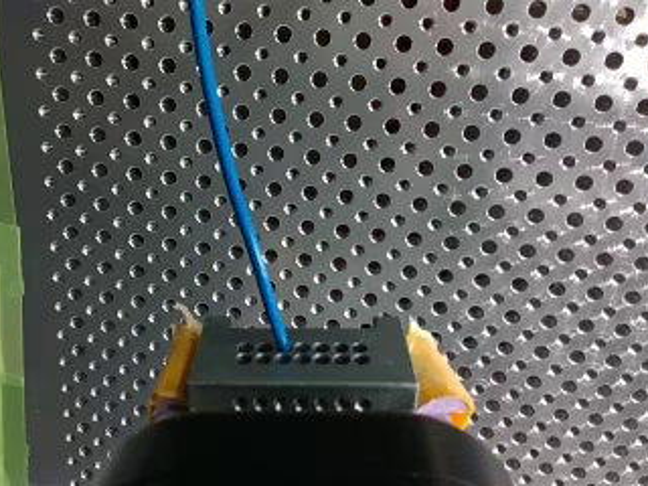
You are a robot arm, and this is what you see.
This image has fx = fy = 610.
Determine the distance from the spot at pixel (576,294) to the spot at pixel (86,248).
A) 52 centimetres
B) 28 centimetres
B
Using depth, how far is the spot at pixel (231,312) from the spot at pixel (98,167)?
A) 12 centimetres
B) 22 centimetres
A
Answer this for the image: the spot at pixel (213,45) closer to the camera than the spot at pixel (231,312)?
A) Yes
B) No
A
